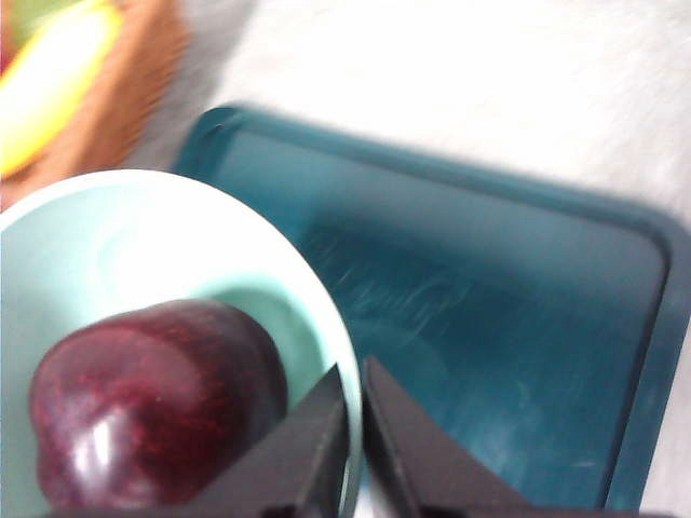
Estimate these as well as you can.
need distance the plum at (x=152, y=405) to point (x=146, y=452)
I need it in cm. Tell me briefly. Somewhere around 1.0 centimeters.
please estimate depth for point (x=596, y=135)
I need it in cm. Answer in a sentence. That's 23.4 centimeters.
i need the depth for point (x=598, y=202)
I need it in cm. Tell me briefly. Somewhere near 22.0 centimeters.
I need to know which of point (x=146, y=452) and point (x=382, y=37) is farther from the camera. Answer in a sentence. That would be point (x=382, y=37).
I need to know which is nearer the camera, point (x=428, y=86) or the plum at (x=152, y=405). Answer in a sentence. The plum at (x=152, y=405) is the nearer one.
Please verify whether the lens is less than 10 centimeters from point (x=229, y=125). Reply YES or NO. NO
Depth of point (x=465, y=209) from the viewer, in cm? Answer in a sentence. That's 23.7 centimeters.
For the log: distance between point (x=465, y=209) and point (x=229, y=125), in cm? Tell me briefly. Estimated: 14.1 centimeters.
